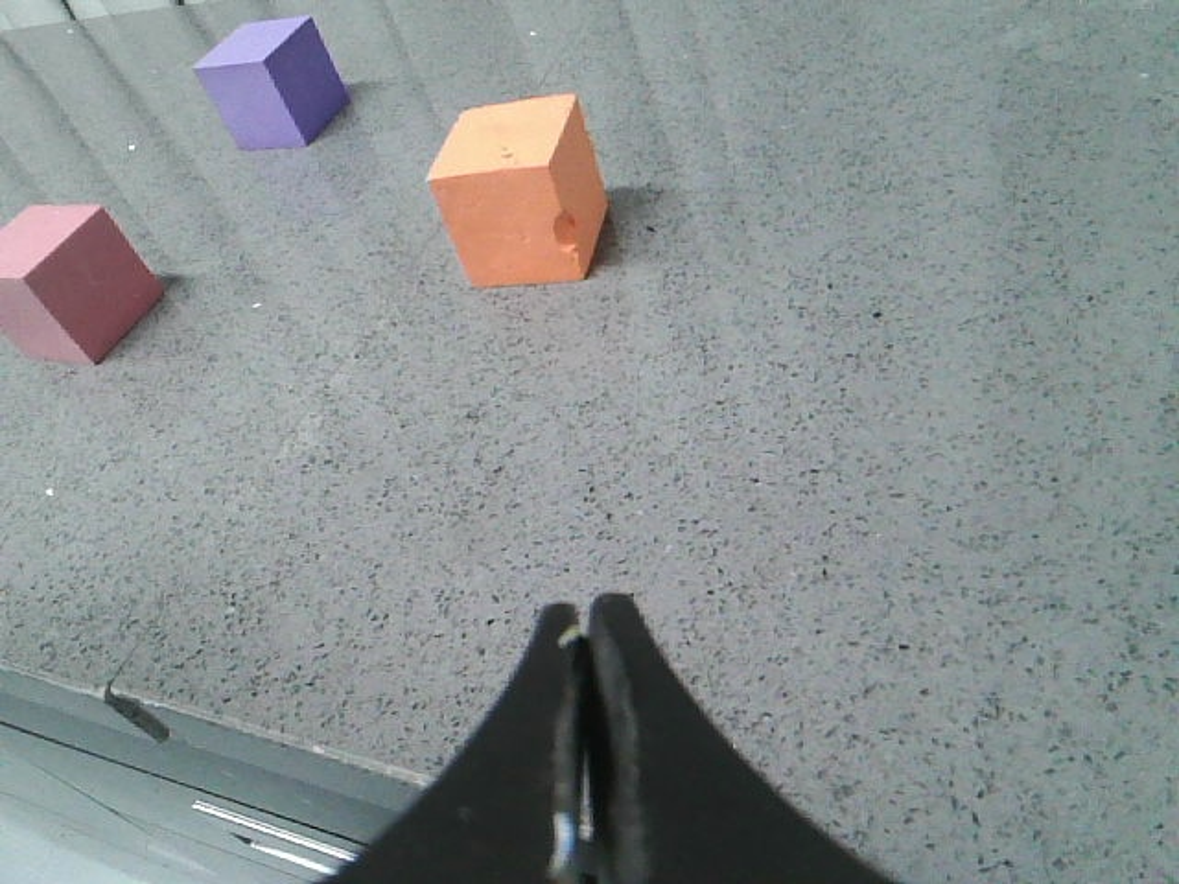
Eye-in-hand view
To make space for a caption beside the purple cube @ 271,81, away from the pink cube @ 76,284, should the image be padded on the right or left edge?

Right.

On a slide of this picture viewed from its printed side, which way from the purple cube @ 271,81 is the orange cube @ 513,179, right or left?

Right.

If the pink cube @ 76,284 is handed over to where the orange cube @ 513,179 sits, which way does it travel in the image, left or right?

Right.

